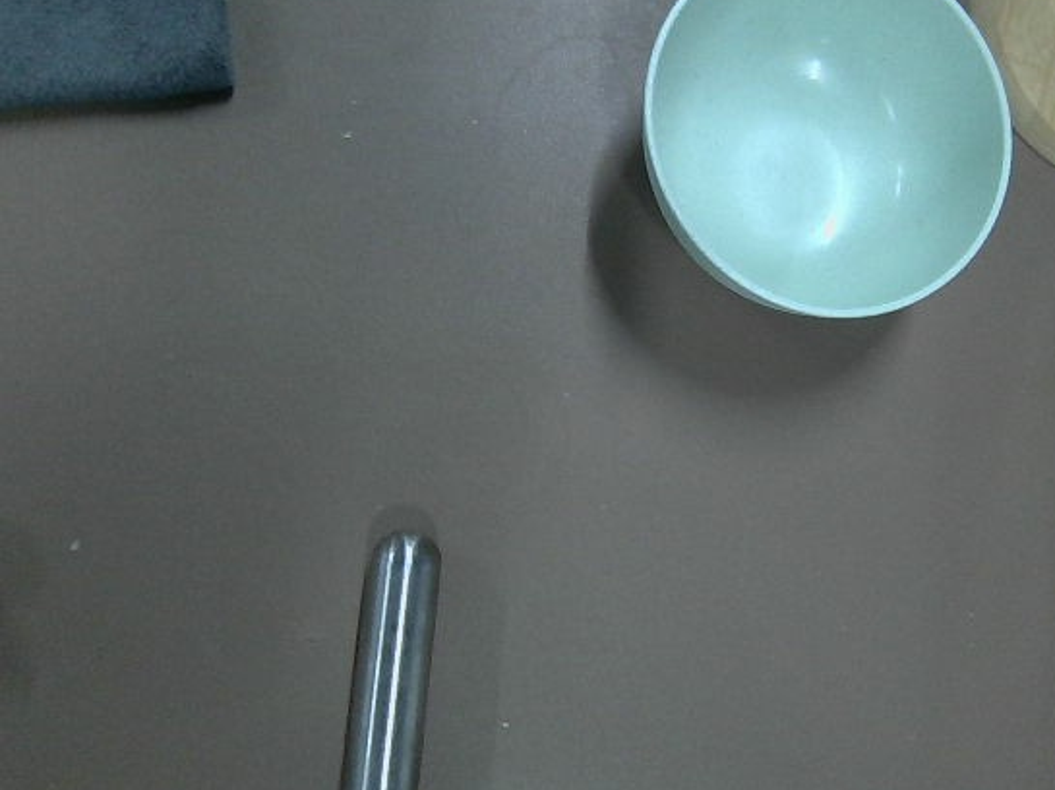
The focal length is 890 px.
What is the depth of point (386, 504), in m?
0.32
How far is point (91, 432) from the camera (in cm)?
30.4
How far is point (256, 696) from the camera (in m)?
0.31
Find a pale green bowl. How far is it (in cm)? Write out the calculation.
Pixel: (827, 119)
Edge pixels: (645, 130), (1009, 130)
Span in pixels = 1009 - 645 = 364 px
Real span ≈ 13.1 cm
Distance from the camera = focal length × real span / span in pixels = 890 × 13.1 / 364 = 32.0 cm
